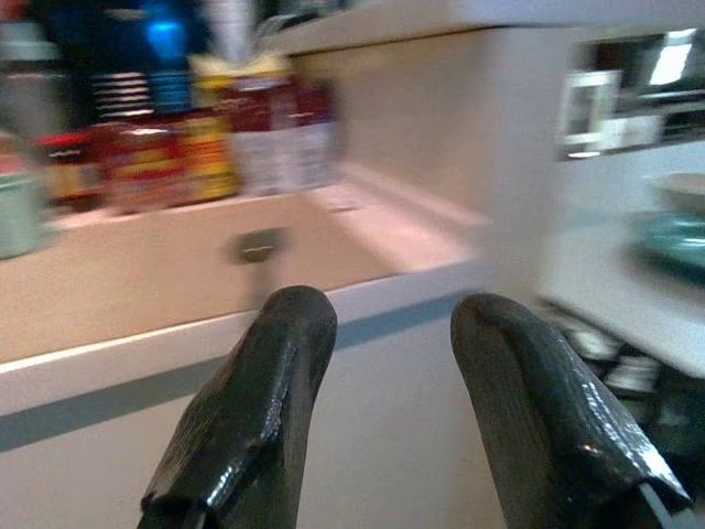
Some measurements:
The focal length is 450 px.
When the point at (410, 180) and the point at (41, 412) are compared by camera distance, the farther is the point at (410, 180).
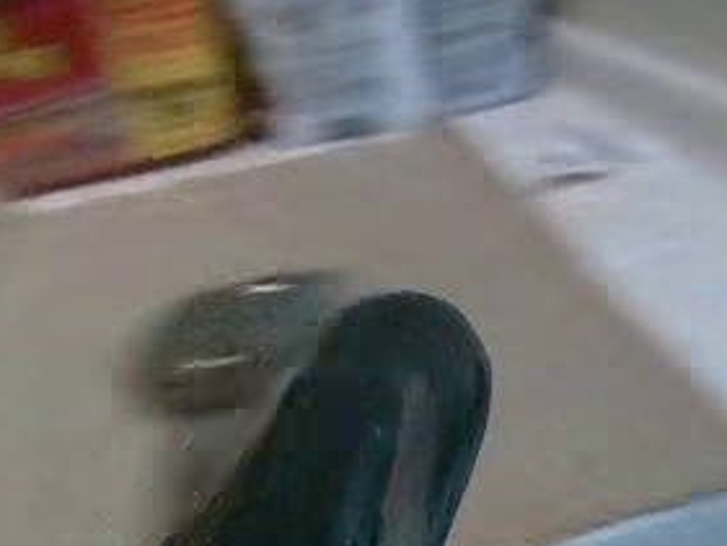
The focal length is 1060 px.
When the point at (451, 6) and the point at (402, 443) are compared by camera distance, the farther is the point at (451, 6).
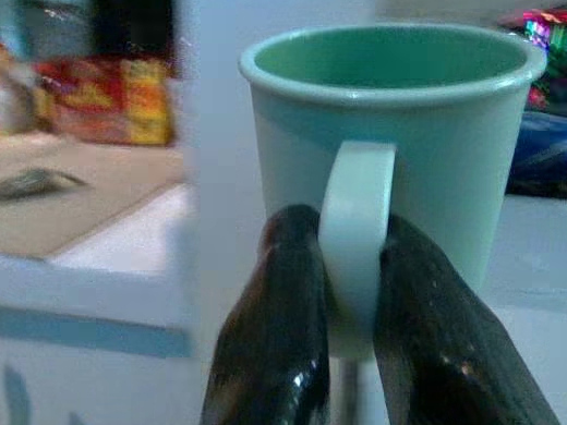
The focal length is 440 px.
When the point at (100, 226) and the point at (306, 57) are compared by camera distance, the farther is the point at (100, 226).
